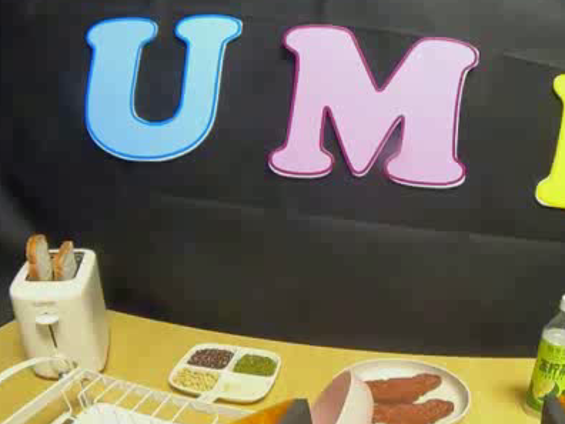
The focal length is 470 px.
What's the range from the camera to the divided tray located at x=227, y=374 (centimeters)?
Around 66.3 cm.
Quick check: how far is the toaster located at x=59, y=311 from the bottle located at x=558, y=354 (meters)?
Around 0.681 m.
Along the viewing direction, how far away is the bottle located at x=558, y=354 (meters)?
Around 0.494 m.
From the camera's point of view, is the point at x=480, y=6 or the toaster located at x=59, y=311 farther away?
The point at x=480, y=6.
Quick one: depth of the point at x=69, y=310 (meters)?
Around 0.608 m.
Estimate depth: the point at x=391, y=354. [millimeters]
Around 807 mm.
